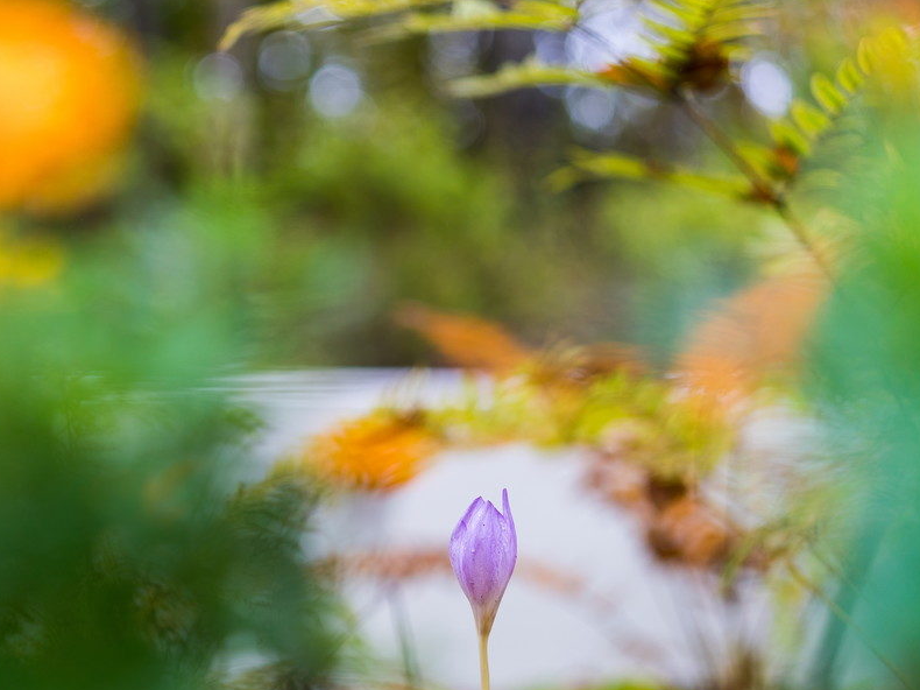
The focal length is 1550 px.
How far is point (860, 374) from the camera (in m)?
0.560
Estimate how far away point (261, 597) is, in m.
0.512
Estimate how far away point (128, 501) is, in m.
0.490
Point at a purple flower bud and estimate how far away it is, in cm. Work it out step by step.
Pixel: (485, 556)
Edges: (481, 633), (486, 499)
Size in the image = √((486 − 481)² + (633 − 499)²) = 134 px
Real size ≈ 3.9 cm
Distance from the camera = focal length × real size / size in the image = 1550 × 3.9 / 134 = 45.1 cm
